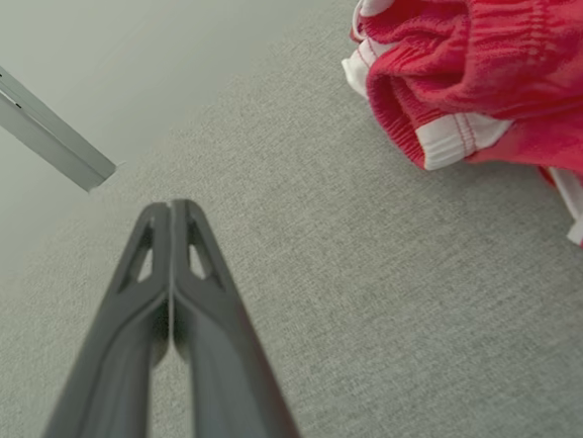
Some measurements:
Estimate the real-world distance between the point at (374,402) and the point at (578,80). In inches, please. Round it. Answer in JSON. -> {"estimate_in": 5}
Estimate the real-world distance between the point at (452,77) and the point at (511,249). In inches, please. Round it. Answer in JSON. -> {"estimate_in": 3}
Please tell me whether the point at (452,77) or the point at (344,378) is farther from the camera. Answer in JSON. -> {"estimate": "point at (344,378)"}
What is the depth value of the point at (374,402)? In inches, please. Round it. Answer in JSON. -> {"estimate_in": 8}
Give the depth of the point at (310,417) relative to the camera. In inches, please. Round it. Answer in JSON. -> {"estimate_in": 8}
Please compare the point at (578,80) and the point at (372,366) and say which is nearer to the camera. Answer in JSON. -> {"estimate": "point at (578,80)"}
